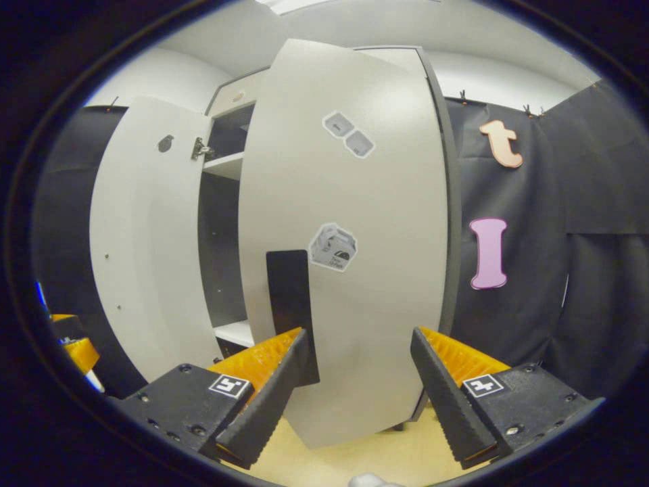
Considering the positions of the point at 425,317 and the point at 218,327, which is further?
the point at 218,327

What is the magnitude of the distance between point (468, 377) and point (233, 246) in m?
0.60

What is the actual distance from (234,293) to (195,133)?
48.3 centimetres

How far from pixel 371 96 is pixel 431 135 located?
0.389 feet

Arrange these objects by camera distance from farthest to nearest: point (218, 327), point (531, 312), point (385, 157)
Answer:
point (531, 312), point (218, 327), point (385, 157)

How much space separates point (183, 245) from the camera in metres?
0.39

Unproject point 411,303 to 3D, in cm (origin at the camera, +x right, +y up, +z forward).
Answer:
(11.6, -9.3, 26.6)

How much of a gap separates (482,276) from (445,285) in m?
0.61

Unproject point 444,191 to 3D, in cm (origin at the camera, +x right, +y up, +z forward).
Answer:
(15.9, 8.1, 25.1)

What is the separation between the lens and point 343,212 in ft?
0.89

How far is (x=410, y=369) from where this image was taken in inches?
10.70

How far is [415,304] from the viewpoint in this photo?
10.46 inches

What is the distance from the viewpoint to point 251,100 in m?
0.38

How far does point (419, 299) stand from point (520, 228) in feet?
2.50

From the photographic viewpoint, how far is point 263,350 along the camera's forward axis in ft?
0.38

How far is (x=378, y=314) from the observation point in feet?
0.90

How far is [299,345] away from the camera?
13.5 cm

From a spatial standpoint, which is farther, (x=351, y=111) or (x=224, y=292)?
(x=224, y=292)

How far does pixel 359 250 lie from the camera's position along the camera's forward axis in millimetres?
272

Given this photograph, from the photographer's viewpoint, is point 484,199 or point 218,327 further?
point 484,199

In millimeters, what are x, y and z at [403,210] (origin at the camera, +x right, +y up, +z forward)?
(101, 50, 262)

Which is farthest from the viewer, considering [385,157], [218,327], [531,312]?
[531,312]

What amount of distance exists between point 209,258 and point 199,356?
27.4 cm
